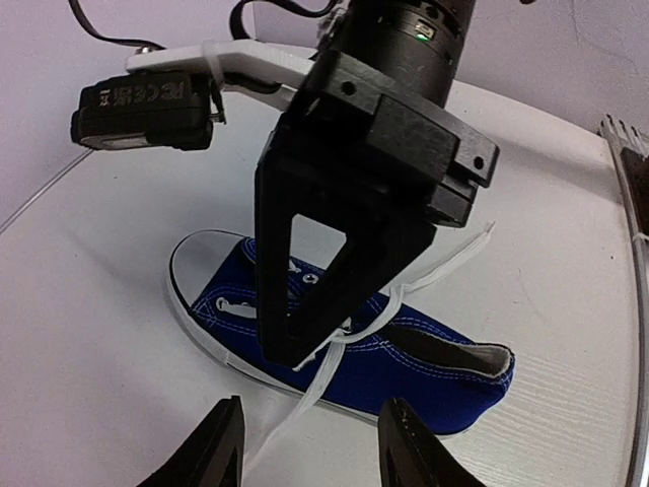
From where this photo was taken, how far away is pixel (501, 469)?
~17.2 cm
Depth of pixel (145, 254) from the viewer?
~30.1 cm
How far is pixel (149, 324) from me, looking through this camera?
~25.3 cm
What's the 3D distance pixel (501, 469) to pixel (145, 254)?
~34.3 cm
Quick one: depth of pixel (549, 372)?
~21.2 cm
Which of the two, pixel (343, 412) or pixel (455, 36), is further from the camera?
pixel (343, 412)
